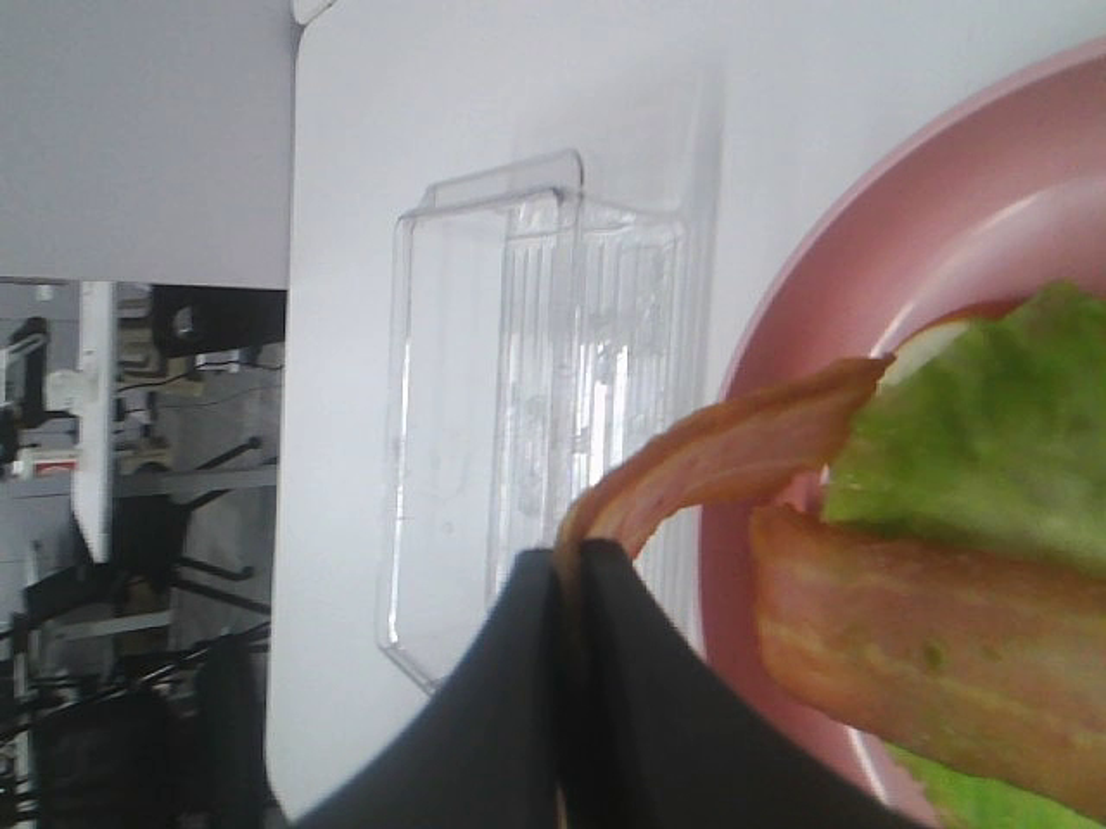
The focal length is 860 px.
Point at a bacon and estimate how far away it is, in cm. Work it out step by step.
Pixel: (961, 655)
Endpoints: (911, 749), (954, 550)
Size in pixels = √((954 - 911)² + (749 - 550)²) = 204 px
Actual size ≈ 4.3 cm
Depth = focal length × actual size / size in pixels = 860 × 4.3 / 204 = 18.1 cm
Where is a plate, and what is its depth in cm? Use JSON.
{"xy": [985, 211], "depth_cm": 18.4}
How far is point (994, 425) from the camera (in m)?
0.170
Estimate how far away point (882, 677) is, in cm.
18.2
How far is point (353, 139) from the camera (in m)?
0.551
